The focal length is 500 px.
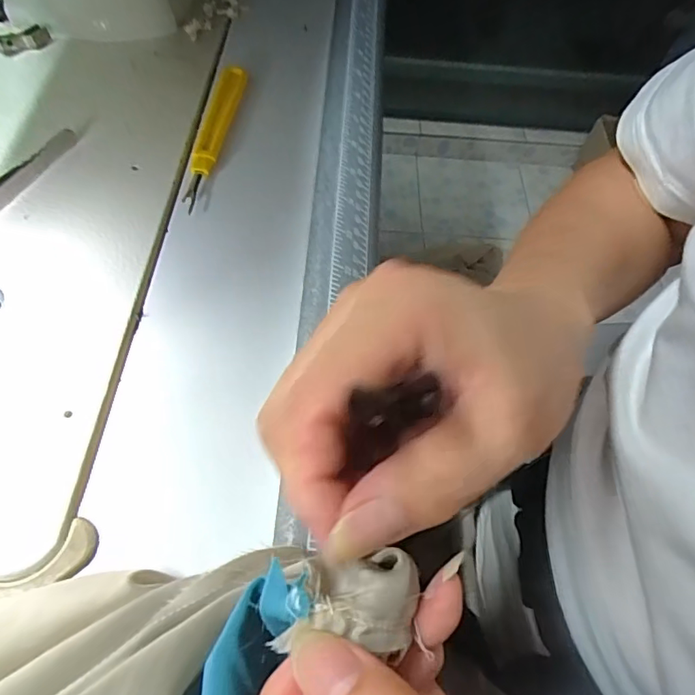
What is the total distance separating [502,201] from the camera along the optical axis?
54.73 inches

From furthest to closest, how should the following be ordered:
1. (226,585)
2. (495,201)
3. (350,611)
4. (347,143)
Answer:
(495,201), (347,143), (226,585), (350,611)

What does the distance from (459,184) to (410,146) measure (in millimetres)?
177

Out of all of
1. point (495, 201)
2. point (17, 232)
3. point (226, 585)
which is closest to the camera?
point (226, 585)

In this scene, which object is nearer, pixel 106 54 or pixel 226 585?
pixel 226 585

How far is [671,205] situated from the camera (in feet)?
0.928

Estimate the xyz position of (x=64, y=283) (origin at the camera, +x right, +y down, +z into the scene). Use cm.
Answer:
(-13.8, -3.1, 24.3)

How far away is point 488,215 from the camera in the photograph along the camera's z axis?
1.365 meters

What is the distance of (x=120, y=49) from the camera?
0.334 meters

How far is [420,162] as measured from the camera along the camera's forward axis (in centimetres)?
143.7

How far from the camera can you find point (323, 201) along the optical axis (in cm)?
28.4

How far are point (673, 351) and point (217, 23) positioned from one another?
36.5 centimetres

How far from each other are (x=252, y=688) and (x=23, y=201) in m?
0.256

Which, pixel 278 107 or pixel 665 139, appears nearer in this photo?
pixel 665 139

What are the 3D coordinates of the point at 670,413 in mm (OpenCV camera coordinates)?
(142, 29, 220)

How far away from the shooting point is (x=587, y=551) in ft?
0.829

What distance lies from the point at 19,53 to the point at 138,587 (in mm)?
342

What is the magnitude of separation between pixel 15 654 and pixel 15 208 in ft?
0.683

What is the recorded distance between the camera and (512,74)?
4.455 ft

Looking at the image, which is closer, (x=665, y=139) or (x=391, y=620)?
(x=391, y=620)

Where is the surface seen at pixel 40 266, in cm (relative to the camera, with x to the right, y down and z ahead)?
(-15.1, -4.0, 24.5)

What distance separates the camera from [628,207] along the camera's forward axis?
285mm

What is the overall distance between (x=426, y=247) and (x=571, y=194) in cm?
101.2
